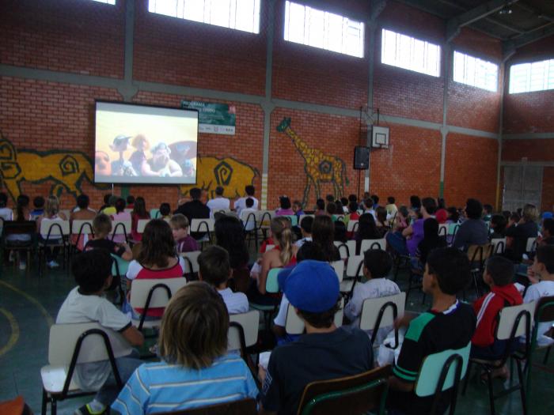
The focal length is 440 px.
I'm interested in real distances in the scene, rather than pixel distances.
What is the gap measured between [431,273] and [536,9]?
14416mm

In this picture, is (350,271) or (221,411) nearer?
(221,411)

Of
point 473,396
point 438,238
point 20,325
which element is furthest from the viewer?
point 438,238

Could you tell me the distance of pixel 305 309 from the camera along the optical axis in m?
1.77

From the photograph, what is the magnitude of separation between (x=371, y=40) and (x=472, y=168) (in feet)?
20.4

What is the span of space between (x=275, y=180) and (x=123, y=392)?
9.43 m

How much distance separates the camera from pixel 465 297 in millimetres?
5730

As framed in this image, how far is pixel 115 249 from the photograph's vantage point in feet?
14.0

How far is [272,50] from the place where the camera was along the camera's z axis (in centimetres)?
1042

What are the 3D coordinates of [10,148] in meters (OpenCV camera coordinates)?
(-4.69, -1.05, 7.70)

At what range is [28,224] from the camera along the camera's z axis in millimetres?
5816

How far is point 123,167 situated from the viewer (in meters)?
8.66

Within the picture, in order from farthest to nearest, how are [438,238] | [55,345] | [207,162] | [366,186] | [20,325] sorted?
1. [366,186]
2. [207,162]
3. [438,238]
4. [20,325]
5. [55,345]

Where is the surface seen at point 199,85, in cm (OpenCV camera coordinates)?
(-169, -264, 948)

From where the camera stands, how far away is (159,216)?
7371 millimetres

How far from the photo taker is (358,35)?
11945mm

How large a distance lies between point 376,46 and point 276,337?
36.5 feet

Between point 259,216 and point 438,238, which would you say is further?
point 259,216

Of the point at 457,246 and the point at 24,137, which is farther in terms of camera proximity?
the point at 24,137

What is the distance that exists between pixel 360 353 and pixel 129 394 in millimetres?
864

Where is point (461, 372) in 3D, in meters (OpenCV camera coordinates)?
(0.87, 0.78, 2.06)

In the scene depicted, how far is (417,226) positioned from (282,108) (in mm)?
5721

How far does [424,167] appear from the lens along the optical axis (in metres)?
13.8
